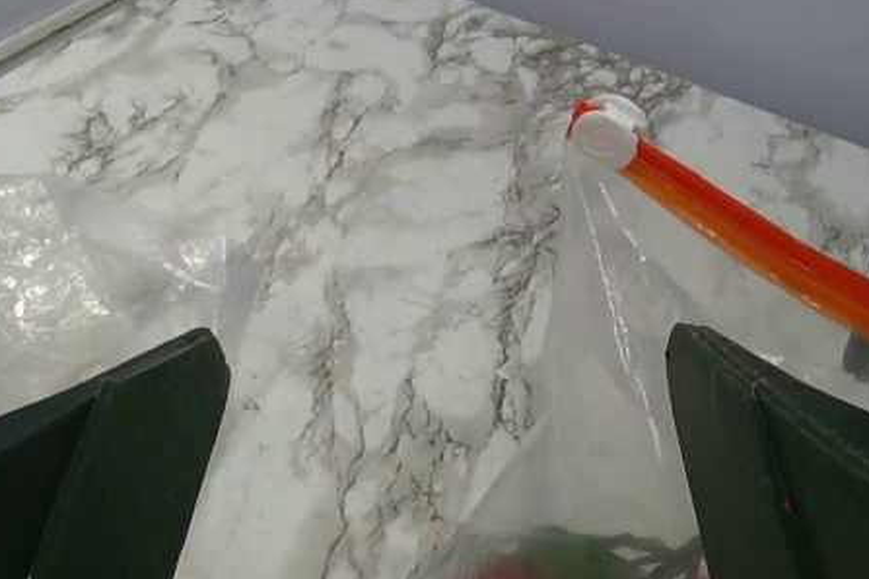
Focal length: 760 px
Should a centred tool travel towards or away from the left side of the frame to grab the white slider at x=605, y=133?
away from

Scanning the image from left to right, would you reach the orange strip at x=860, y=306 after or before the gripper?
after

If I drag the orange strip at x=860, y=306 straight away from the white slider at x=605, y=133, which way does it move in the image, right or left?
right

